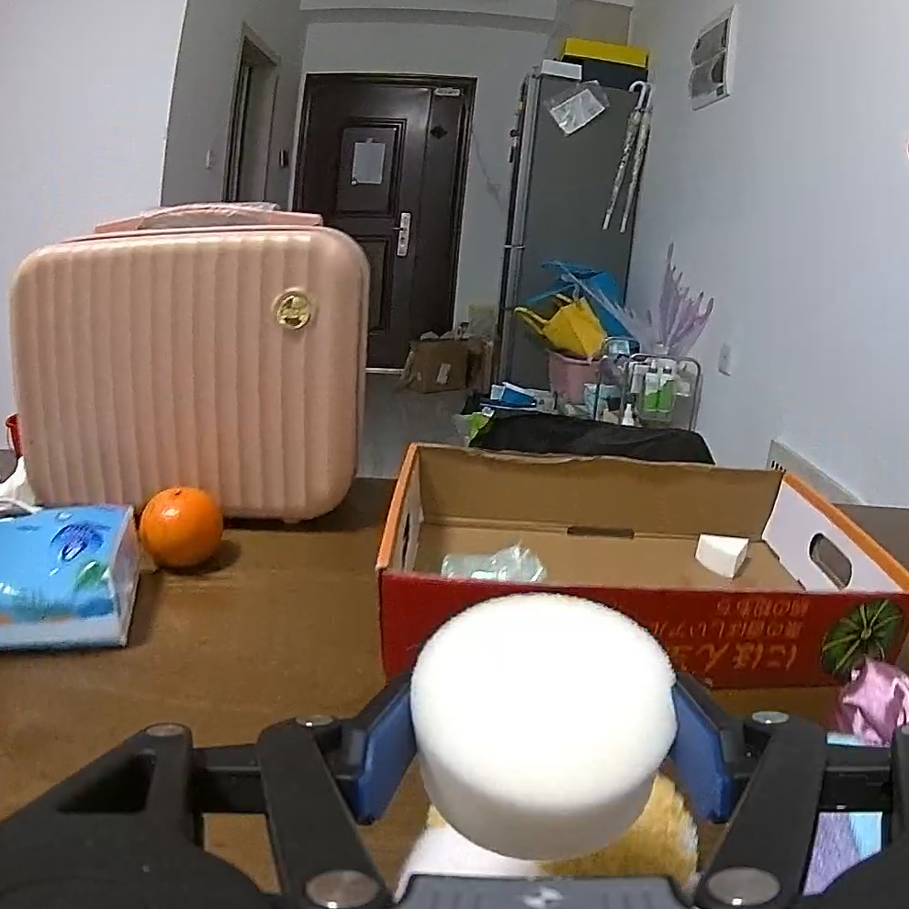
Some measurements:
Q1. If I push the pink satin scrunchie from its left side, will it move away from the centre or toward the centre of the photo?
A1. away from the centre

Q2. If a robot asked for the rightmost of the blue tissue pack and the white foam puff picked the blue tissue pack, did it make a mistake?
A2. yes

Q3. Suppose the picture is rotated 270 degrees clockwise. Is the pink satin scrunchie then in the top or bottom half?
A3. top

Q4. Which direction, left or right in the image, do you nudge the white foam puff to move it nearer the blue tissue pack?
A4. left

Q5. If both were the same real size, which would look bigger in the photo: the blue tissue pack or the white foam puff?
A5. the white foam puff

